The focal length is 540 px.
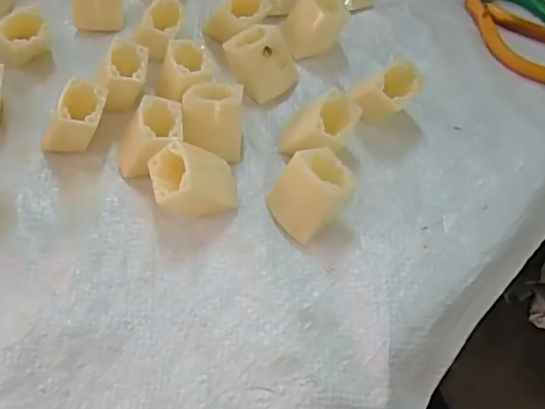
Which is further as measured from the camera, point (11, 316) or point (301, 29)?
point (301, 29)

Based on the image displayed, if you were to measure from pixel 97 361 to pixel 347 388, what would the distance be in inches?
4.97

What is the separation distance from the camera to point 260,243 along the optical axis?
0.309m

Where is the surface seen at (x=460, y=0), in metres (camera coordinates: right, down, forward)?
(0.144, -0.156, 0.423)

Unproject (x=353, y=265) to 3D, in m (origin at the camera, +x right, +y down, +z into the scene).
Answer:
(0.045, 0.034, 0.305)

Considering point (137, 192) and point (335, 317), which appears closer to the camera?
point (335, 317)

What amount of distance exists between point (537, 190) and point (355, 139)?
0.378ft

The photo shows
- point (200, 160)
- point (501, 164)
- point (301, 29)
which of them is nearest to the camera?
point (200, 160)

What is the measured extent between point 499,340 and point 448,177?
79.5cm

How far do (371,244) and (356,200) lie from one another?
0.032m

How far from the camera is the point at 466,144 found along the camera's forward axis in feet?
1.159

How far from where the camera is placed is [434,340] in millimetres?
300

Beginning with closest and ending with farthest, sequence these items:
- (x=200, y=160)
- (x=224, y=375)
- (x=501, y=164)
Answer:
(x=224, y=375) < (x=200, y=160) < (x=501, y=164)

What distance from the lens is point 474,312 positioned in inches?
12.88

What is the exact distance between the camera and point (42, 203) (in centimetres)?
32.2

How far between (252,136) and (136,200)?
86 millimetres

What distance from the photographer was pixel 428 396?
303 mm

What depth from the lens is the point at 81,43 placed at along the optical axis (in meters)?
0.408

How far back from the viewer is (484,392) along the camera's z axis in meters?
0.986

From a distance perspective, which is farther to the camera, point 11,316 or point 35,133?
point 35,133

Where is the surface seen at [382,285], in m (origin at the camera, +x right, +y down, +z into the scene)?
(0.060, 0.044, 0.296)

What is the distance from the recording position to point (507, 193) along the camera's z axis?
0.335m

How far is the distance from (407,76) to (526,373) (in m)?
0.846
